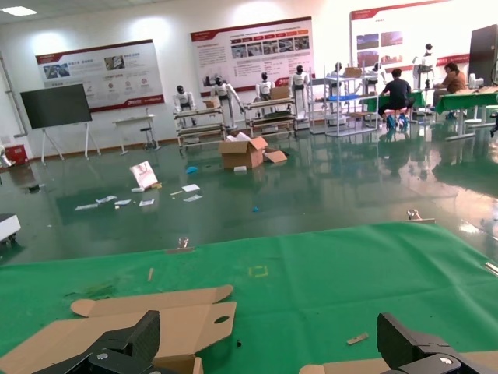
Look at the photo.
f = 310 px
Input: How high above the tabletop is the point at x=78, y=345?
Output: about 2.8 centimeters
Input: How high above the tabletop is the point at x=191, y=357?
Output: about 4.6 centimeters
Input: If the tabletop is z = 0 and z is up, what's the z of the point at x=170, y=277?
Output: about 0.0 centimeters
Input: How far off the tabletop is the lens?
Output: about 33.8 centimeters
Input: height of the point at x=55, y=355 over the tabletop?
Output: about 3.4 centimeters
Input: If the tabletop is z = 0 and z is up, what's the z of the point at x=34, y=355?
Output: about 3.6 centimeters
